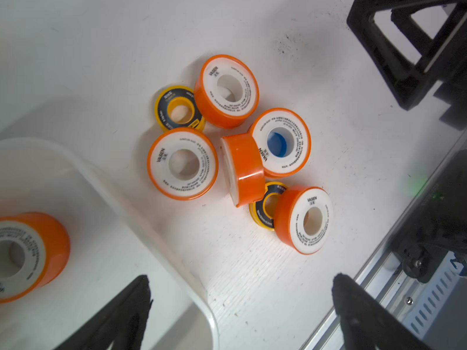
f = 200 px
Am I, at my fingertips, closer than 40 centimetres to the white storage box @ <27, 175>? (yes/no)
yes
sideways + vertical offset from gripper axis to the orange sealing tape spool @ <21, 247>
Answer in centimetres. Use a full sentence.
To line the gripper up with the orange sealing tape spool @ <21, 247> in its own frame, it should move 20.8 centimetres left and 5.0 centimetres down.
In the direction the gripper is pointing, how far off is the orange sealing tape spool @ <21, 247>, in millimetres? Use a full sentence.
The gripper's remaining advance to be level with the orange sealing tape spool @ <21, 247> is 70 millimetres.
